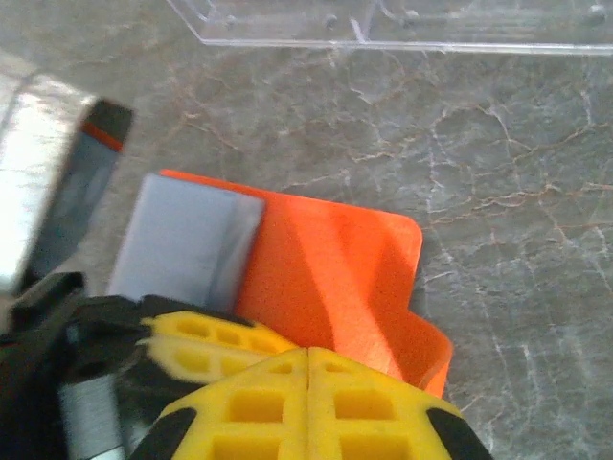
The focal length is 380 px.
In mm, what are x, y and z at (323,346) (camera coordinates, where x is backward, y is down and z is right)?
(-133, 42, 5)

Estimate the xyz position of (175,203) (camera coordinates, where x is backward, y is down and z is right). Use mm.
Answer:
(-163, -10, -59)

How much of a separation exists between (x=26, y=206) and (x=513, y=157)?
135mm

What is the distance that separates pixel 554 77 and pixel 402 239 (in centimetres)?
7.4

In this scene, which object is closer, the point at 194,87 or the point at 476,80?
the point at 476,80

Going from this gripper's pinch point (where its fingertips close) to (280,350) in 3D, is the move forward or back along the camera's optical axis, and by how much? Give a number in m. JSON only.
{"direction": "forward", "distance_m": 0.033}

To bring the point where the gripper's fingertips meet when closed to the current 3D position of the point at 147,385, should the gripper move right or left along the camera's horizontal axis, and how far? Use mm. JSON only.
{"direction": "left", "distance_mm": 36}

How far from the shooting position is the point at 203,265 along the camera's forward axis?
0.16 meters

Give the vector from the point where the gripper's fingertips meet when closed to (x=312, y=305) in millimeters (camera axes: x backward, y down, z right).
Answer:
(-45, -6, 0)

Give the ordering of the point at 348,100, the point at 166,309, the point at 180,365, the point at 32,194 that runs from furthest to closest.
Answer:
the point at 348,100
the point at 166,309
the point at 180,365
the point at 32,194

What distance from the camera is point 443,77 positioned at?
14.1 centimetres

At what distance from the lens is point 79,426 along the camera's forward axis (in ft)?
0.27

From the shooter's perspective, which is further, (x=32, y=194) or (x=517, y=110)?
(x=517, y=110)

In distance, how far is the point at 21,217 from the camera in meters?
0.07

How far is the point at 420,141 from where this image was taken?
141 mm

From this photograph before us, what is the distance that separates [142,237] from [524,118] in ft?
0.52

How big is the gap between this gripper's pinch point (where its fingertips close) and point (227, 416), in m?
0.03

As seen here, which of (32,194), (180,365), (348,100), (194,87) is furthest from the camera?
(194,87)

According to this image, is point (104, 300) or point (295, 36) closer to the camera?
point (104, 300)

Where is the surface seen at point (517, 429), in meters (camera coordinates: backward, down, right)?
(-0.111, 0.061, 0.062)

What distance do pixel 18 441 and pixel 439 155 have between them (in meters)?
0.14

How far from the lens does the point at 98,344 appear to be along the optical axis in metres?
0.10

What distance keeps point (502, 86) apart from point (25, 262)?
147mm

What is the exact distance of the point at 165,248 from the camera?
16.2 centimetres

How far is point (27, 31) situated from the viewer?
1.021ft

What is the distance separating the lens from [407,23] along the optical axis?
0.15 m
